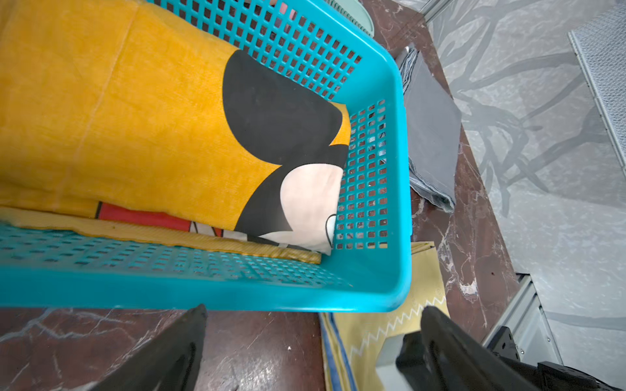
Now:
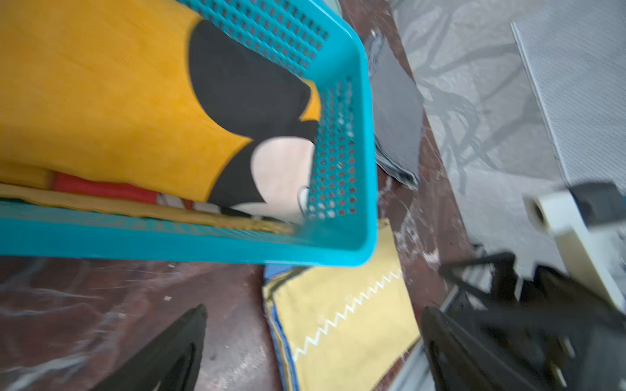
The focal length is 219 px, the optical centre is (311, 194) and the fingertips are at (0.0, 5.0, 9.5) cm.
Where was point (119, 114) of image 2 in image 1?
[160, 147]
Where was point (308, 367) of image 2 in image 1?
out of view
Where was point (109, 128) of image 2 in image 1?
[150, 160]
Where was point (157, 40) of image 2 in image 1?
[196, 75]
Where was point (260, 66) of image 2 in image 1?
[291, 92]
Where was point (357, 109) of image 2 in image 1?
[390, 134]
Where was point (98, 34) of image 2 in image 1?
[145, 75]
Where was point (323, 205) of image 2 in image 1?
[351, 235]
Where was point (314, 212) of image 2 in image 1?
[342, 242]
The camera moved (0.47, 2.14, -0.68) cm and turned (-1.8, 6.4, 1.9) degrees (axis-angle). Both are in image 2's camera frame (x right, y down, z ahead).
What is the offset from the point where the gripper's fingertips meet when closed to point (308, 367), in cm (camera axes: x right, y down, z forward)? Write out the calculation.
Same point in image 1: out of view, so can't triangulate
Estimated depth ≈ 24.3 cm
Right of the camera ≈ -0.4 cm
Down from the camera ≈ 18.0 cm
Offset = (right, down, depth) - fingertips = (-0.4, 18.0, 24.3) - (0.0, 5.0, 9.5) = (-0.4, 13.0, 14.8) cm
Would the fingertips close on that exact spot? no
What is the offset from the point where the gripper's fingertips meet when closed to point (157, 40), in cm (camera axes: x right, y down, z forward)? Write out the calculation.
Same point in image 1: (196, 75)
Lens distortion: small, but non-square pixels can throw off triangulation
Estimated depth ≈ 18.3 cm
Right of the camera ≈ -12.9 cm
Down from the camera ≈ -12.1 cm
Offset = (right, down, depth) - fingertips = (-12.9, -12.1, 18.3) - (0.0, 5.0, 9.5) = (-12.9, -17.1, 8.8) cm
Would the fingertips close on that exact spot? no
